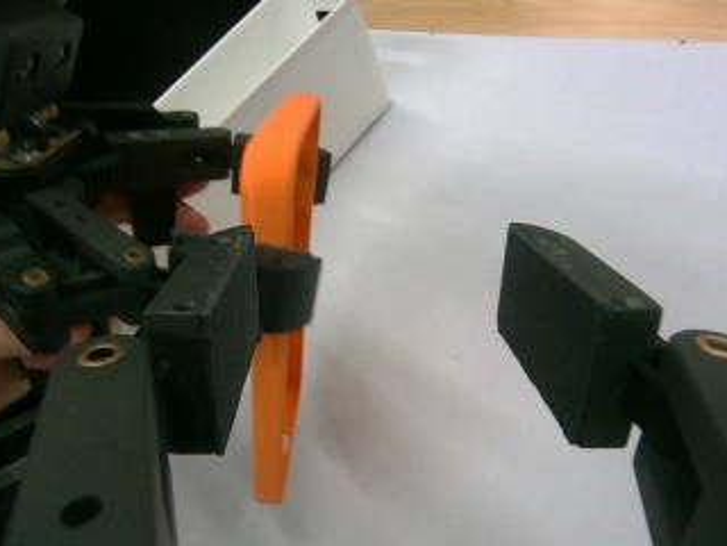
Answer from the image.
Tell me the distance from the camera to the point at [669, 85]. In cm, please. Answer: 30.1
Tell me the distance from the camera to the white bin at [289, 69]. In cm, please. Answer: 31.7
Depth estimate for the case at [276, 374], please. In cm, please. Answer: 15.7
Along the camera's viewing axis, how much farther is the point at [439, 71] than the point at [271, 178], in cm? Answer: 27.1
Estimate the true distance between the white bin at [289, 69] and the point at [669, 85]. In cm, please. Answer: 23.2
Depth estimate for the point at [364, 64], please. In cm, please. Answer: 36.1
Please compare the point at [678, 383] and the point at [380, 110] and say which is nearer to the camera. Answer: point at [678, 383]
